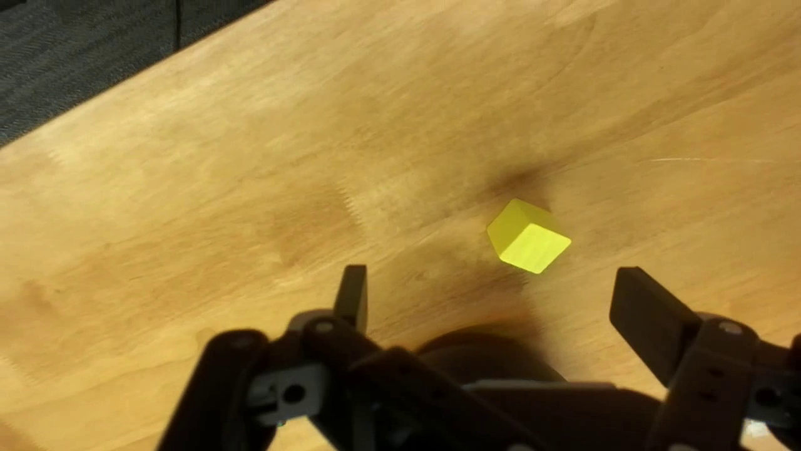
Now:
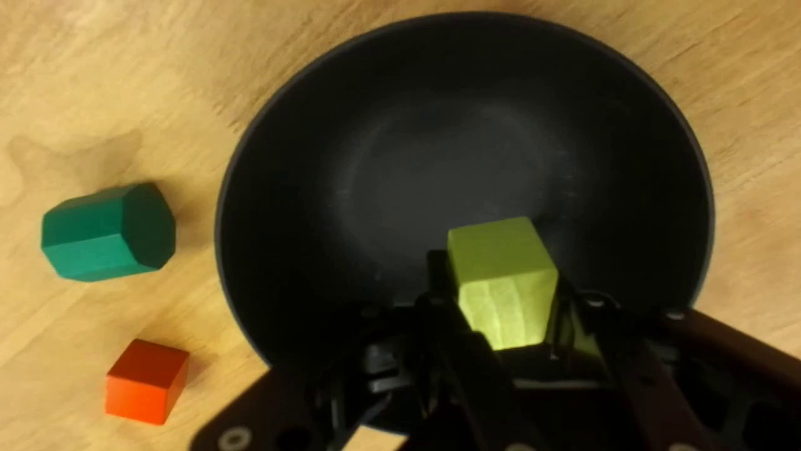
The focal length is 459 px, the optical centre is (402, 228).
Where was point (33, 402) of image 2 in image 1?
out of view
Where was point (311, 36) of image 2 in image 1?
[412, 309]
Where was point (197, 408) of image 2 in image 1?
out of view
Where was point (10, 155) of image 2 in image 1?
[193, 336]
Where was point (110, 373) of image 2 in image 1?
out of view
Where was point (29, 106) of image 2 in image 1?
[222, 314]
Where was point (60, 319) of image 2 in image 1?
hidden
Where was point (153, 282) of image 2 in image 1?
hidden
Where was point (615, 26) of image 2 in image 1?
[570, 331]
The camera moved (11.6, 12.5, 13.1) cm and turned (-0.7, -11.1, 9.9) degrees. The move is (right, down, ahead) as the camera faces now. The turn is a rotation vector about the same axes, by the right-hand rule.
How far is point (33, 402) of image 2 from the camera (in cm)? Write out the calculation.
Same point in image 1: out of view, so can't triangulate
Depth by eye ≈ 29.8 cm
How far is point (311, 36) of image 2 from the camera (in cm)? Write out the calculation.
Same point in image 1: (412, 309)
Lens distortion: small
Without the rotation = (412, 309) rotated by (0.7, 11.1, -9.9) degrees = (516, 294)
Parallax in y = 294 - 36 = 258 px
Pixels from centre = 294 - 228 = 66 px
Depth = (focal length * move down - pixels from centre * move ahead) / parallax = (459 * 12.5 - 66 * 13.1) / 258 = (5737.5 - 864.6) / 258 = 4872.9 / 258 = 18.9 cm
